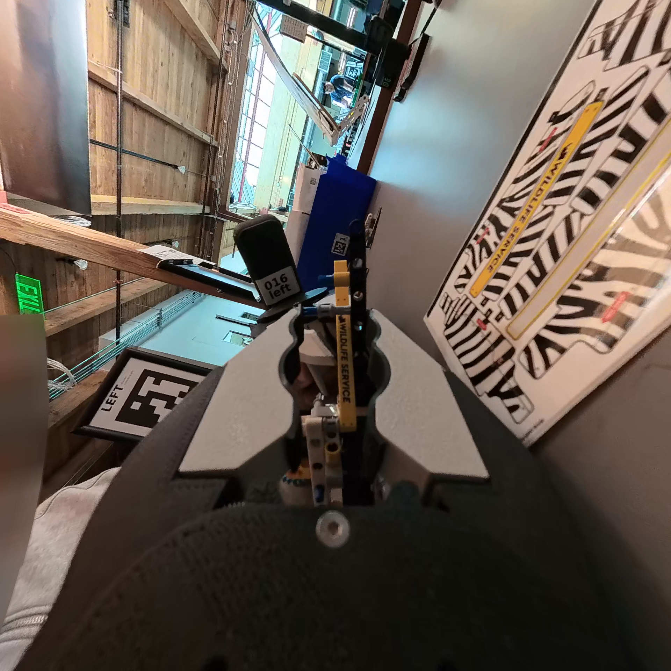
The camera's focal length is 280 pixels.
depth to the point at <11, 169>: 1862 millimetres
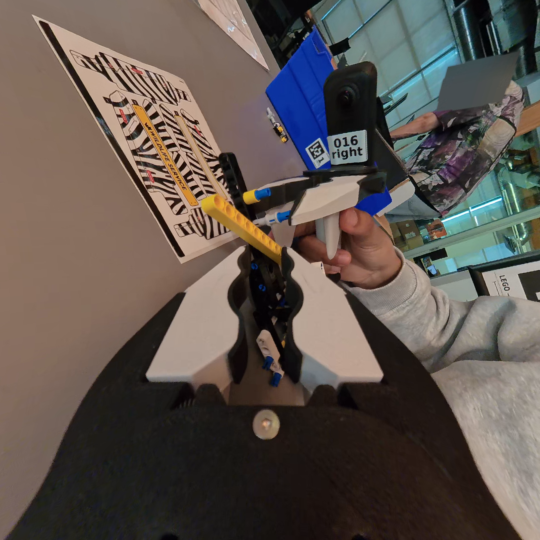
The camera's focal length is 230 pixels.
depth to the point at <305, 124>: 381 millimetres
